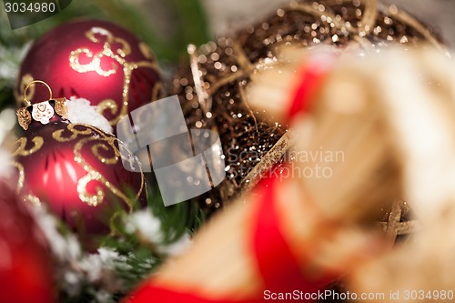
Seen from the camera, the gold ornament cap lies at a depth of 322mm.
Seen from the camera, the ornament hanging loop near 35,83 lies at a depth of 341mm.
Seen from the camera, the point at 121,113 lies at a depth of 346mm.
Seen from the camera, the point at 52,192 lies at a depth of 302mm.
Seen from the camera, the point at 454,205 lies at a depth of 226mm.
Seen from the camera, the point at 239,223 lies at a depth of 243mm.
